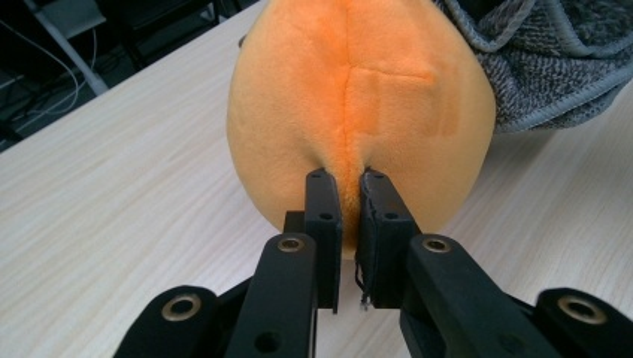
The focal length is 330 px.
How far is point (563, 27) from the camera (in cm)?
13.1
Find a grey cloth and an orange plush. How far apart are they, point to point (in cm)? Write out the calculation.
Grey cloth: pixel (553, 45), depth ≈ 13.6 cm
Orange plush: pixel (362, 93), depth ≈ 10.0 cm
Gap across the image ≈ 9.1 cm
Depth gap = 13.6 - 10.0 = 3.6 cm
Total distance = sqrt(gap across the image^2 + depth gap^2) = sqrt(9.1^2 + 3.6^2) = 9.8 cm
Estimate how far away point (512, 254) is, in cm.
17.4
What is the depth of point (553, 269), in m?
0.166
